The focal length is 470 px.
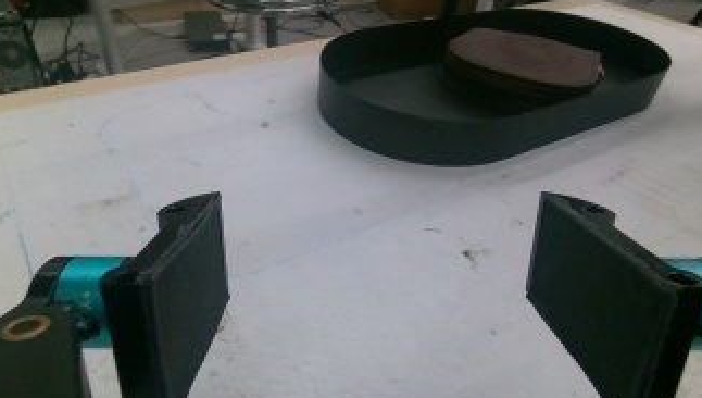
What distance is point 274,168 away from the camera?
265 mm

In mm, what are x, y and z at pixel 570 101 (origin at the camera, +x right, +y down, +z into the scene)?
(148, -66, 324)

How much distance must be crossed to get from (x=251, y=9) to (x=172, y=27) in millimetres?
1380

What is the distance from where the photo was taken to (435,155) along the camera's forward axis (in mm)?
274

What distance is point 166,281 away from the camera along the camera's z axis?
73mm

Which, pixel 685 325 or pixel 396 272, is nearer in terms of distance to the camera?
pixel 685 325

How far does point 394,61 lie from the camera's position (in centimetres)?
38.7

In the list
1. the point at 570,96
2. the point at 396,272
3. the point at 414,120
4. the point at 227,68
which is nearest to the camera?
the point at 396,272

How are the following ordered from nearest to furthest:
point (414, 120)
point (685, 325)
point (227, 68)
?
point (685, 325) < point (414, 120) < point (227, 68)

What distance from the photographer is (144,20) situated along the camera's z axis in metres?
2.172

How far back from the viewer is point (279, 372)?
16.1 centimetres

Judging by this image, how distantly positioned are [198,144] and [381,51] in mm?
174

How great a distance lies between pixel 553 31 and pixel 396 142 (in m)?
0.273

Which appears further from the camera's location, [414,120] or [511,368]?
[414,120]

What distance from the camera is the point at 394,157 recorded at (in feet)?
0.921

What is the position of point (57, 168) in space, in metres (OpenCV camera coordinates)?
(-0.159, -0.017, 0.249)

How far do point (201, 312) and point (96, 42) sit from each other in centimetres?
209.4

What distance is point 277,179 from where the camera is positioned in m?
0.257

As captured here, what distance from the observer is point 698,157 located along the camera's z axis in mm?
318

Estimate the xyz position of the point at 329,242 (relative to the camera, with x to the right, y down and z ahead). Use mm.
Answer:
(-10, 20, 219)

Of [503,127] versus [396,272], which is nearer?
[396,272]

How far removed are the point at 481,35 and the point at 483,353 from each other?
28.9 centimetres

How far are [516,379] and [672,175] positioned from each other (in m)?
0.207
